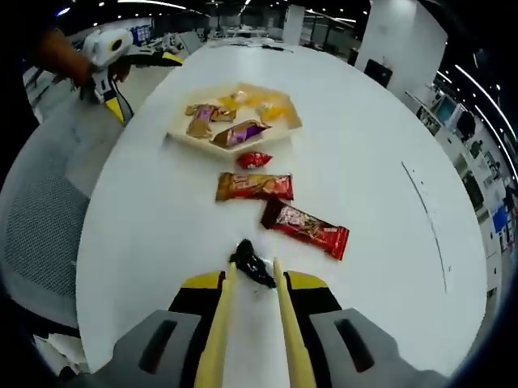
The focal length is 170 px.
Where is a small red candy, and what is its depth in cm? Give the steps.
Position in the image: (255, 158)
Edge pixels: (236, 160), (269, 160)
Apparent span = 269 - 236 = 33 px
Real span ≈ 4.0 cm
Distance = focal length · real span / apparent span = 170 · 4.0 / 33 = 20.6 cm
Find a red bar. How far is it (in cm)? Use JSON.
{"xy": [303, 229], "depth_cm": 16.0}
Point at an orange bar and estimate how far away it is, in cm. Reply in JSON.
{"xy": [253, 187], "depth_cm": 18.2}
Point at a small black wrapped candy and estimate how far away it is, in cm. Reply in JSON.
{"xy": [252, 263], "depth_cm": 14.3}
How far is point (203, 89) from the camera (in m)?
0.273
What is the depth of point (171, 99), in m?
0.316
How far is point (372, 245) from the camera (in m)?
0.167
